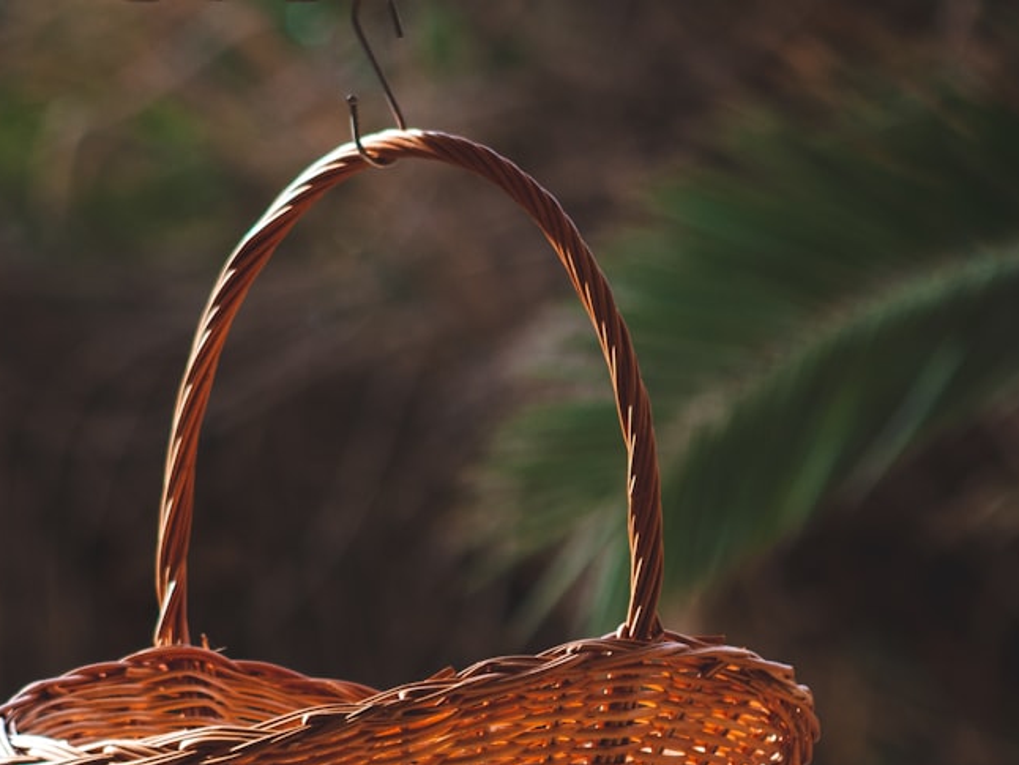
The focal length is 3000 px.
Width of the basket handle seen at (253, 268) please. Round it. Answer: 0.2m
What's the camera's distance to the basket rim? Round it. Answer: 1.2m
